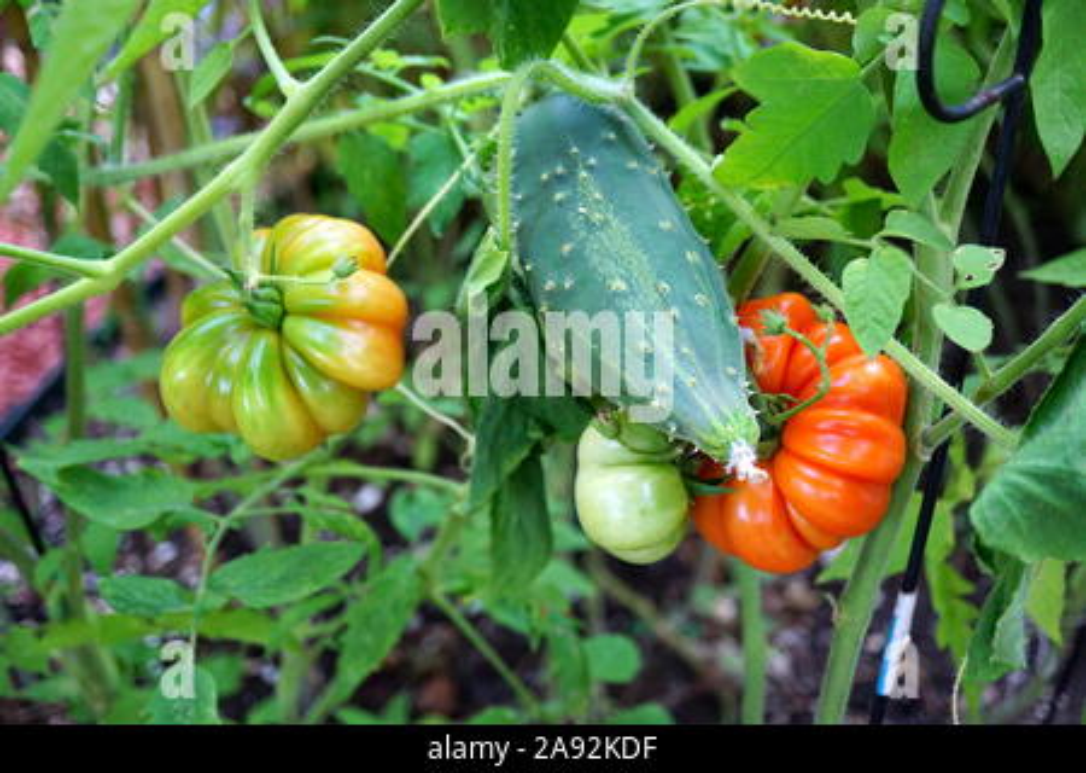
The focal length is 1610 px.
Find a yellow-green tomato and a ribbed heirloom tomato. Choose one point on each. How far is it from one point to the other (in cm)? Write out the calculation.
Yellow-green tomato: at (290, 341), depth ~ 54.9 cm
Ribbed heirloom tomato: at (812, 445), depth ~ 51.7 cm
Difference across the image ~ 17.6 cm
Depth difference = 54.9 - 51.7 = 3.2 cm
Distance = sqrt(difference across the image**2 + depth difference**2) = sqrt(17.6**2 + 3.2**2) = 17.9 cm
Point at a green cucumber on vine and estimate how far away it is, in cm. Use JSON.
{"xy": [628, 264], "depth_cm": 48.4}
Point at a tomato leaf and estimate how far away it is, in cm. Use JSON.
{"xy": [797, 119], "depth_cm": 47.9}
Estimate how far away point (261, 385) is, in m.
0.542
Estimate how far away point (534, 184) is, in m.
0.511
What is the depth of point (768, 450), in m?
0.536
